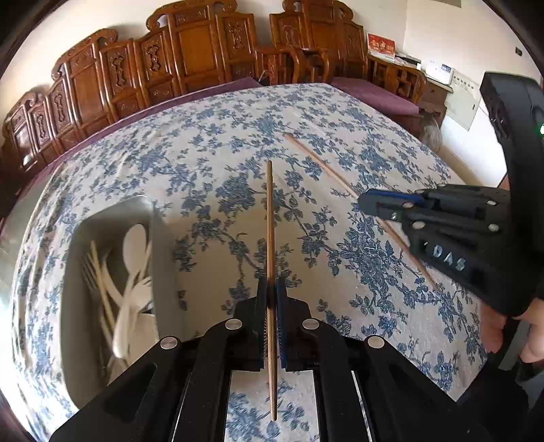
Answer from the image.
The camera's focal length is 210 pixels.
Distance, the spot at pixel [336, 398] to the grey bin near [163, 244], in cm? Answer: roughly 18.9 cm
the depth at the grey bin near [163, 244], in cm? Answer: roughly 18.3 cm
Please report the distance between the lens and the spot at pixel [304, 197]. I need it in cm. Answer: roughly 25.2 cm
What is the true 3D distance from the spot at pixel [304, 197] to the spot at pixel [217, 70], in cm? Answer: roughly 114.4 cm
